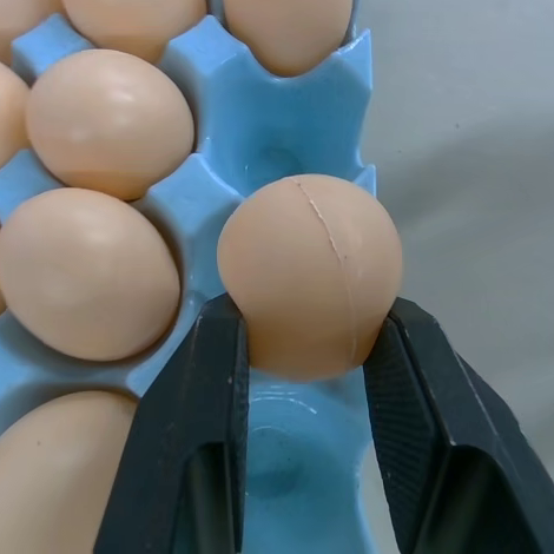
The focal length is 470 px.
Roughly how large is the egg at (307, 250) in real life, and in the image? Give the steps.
Actual span: about 3.6 cm
Endpoints: (283, 180), (348, 371)
Span in the image = sqrt((348 - 283)^2 + (371 - 180)^2) = 202 px
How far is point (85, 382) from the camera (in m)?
0.096
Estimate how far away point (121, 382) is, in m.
0.096
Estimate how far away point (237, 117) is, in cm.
12.7
